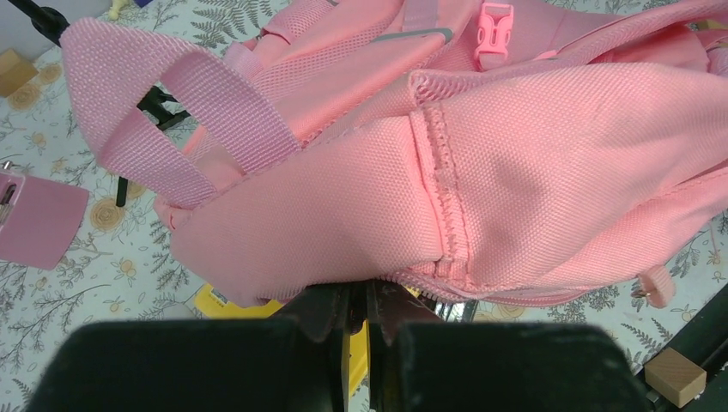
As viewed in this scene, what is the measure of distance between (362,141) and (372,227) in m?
0.02

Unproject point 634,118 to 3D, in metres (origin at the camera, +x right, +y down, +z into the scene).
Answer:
(0.066, -0.023, 0.089)

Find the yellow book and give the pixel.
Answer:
[227,305]

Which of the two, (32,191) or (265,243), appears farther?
(32,191)

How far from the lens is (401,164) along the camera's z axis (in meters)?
0.09

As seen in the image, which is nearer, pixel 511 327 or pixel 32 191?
pixel 511 327

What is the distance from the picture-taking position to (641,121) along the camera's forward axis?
9.0cm

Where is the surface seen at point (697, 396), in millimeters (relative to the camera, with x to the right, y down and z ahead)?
(288, 162, 318)

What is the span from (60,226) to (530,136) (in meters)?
0.46

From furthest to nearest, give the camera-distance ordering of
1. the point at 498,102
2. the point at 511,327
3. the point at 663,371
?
the point at 663,371, the point at 498,102, the point at 511,327

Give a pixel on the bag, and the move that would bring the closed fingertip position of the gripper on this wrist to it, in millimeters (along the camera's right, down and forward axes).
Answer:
[515,172], offset (37, -28, -63)

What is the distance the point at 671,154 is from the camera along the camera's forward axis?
0.10 meters

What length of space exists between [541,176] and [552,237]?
1.6cm

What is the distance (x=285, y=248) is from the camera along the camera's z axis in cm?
10.0

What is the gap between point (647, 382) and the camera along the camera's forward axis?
12.99 inches

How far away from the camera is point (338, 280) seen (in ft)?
0.33

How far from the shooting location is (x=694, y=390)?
309 mm

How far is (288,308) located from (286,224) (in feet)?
0.08

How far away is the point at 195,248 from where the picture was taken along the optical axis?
11.2 centimetres
